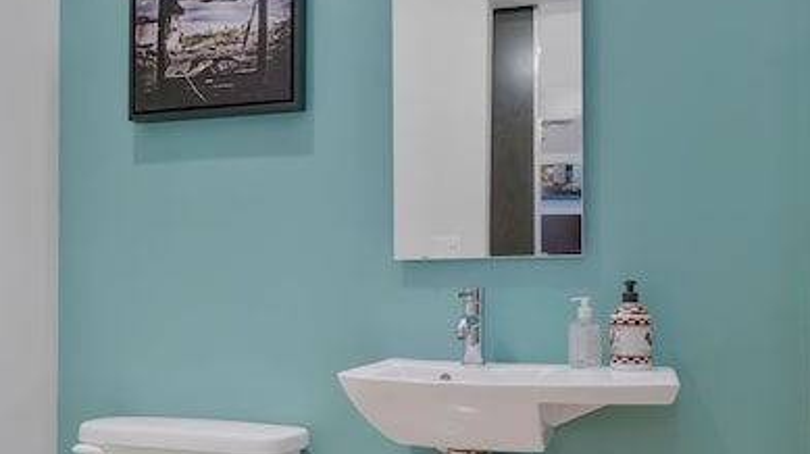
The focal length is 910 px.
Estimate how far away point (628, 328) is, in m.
1.811
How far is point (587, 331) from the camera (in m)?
1.836
